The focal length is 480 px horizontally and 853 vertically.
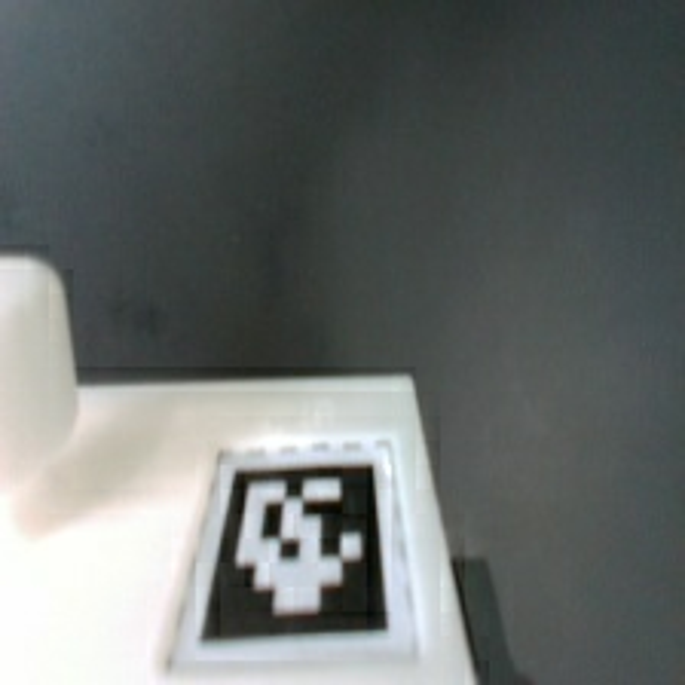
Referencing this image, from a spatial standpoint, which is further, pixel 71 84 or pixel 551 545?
pixel 551 545

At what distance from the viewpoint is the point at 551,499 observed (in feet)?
0.492

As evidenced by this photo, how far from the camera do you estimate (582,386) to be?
142 millimetres

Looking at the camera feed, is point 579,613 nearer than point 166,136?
No

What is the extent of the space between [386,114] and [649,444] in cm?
9.7

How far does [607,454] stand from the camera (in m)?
0.146

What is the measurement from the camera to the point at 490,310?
0.451 ft

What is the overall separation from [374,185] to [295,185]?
0.071 feet

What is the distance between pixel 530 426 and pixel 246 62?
100mm

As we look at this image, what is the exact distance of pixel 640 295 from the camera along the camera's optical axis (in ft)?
0.446

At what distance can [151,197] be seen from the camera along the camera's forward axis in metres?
0.132

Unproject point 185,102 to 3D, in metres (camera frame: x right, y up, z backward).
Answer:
(-0.043, 0.035, -0.127)

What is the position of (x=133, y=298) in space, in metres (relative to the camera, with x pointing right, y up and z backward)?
(-0.061, 0.006, -0.138)

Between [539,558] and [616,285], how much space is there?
0.053 meters

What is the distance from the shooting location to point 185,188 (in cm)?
13.2

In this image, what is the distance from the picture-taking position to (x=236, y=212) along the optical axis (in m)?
0.133

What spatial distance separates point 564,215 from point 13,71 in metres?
0.147

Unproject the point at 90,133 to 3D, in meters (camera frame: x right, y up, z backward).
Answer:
(-0.068, 0.031, -0.129)

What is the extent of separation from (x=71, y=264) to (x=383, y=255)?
3.45 inches

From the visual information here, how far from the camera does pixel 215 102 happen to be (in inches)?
4.99
